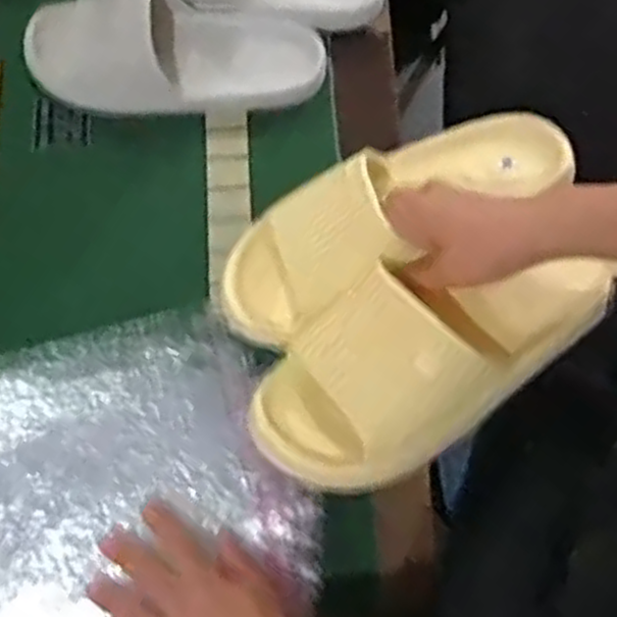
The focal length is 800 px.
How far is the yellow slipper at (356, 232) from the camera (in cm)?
55.8
